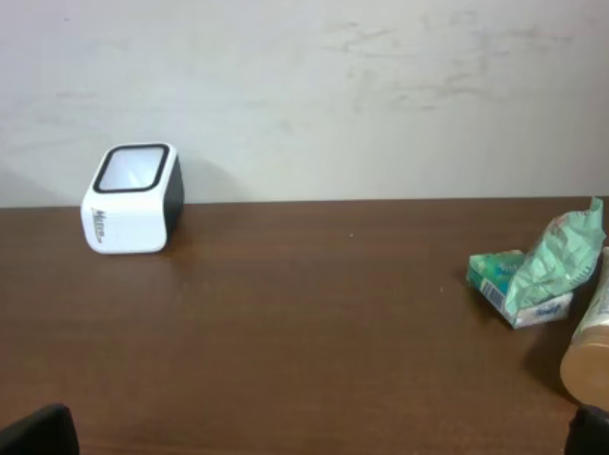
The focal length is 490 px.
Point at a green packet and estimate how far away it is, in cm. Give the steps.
Position in the image: (532, 278)
Opposite edges: (490, 300), (600, 247)
Span in pixels = √((600 − 490)² + (300 − 247)²) = 122 px
Actual span ≈ 9.0 cm
Distance = focal length × actual span / span in pixels = 490 × 9.0 / 122 = 36.1 cm
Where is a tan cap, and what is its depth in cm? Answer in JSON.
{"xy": [608, 362], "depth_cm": 29.4}
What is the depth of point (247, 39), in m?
0.549
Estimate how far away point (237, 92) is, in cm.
57.8
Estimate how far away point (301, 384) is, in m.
0.347
